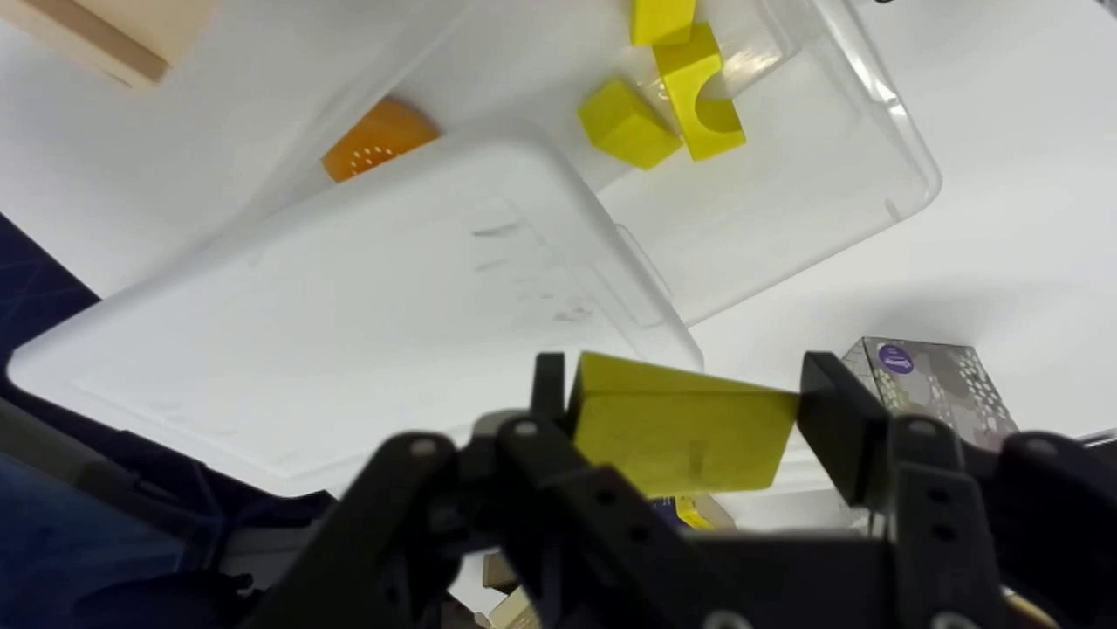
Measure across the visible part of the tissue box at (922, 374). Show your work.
True size: about 13.8 cm
Endpoints: (854, 345), (1009, 411)
Apparent size = sqrt((1009 - 854)^2 + (411 - 345)^2) = 168 px
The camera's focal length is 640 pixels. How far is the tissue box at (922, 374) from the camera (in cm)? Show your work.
Distance from the camera = focal length * true size / apparent size = 640 * 13.8 / 168 = 52.6 cm
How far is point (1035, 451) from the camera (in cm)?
11.3
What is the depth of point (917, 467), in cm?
10.2
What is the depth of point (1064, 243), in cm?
47.4
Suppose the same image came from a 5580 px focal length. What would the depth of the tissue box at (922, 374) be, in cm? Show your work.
Distance from the camera = focal length * true size / apparent size = 5580 * 13.8 / 168 = 458.4 cm
